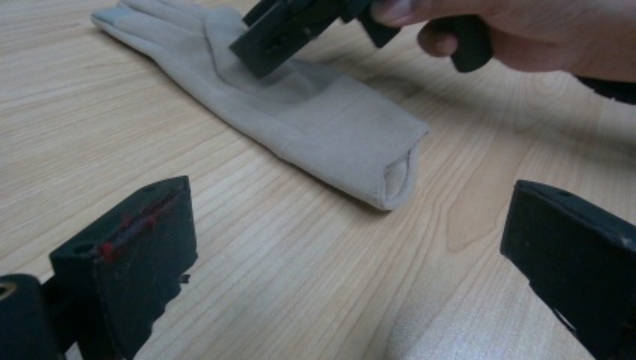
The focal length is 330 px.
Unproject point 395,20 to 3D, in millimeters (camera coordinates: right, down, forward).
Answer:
(40, -82, 167)

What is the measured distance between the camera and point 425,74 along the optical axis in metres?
0.265

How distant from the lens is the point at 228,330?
0.110m

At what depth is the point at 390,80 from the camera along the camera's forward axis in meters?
0.248

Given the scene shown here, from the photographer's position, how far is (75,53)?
0.679ft

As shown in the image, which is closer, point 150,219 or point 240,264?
point 150,219

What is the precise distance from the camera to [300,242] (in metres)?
0.138

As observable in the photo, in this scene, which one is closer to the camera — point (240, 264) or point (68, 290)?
point (68, 290)

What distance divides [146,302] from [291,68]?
0.581 feet

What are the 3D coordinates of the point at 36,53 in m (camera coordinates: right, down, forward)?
(-0.174, -0.079, 0.200)

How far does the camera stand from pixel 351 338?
114mm

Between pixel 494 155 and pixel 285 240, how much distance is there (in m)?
0.147

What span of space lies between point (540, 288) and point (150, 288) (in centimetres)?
9.0

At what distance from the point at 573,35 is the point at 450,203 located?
0.111 metres

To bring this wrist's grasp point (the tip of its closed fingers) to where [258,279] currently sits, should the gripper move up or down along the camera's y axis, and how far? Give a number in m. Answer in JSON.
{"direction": "down", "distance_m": 0.030}

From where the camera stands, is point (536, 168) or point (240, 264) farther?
point (536, 168)

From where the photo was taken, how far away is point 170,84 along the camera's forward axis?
200mm

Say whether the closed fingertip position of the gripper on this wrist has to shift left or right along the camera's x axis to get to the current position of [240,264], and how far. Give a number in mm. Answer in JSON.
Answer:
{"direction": "left", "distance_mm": 40}

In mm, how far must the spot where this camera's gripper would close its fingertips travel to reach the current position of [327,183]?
46

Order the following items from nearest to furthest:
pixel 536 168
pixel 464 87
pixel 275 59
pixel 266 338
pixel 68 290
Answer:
pixel 68 290, pixel 266 338, pixel 275 59, pixel 536 168, pixel 464 87

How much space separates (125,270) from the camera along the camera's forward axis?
6.1 centimetres

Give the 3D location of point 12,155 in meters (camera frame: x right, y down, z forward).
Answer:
(-0.137, -0.011, 0.145)

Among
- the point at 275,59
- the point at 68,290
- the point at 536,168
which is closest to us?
the point at 68,290

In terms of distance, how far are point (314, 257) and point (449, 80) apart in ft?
0.672

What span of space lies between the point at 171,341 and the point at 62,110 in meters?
0.140

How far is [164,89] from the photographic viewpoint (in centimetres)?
19.6

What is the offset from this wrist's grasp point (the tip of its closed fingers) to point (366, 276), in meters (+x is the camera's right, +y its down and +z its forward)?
(0.010, 0.032, 0.018)
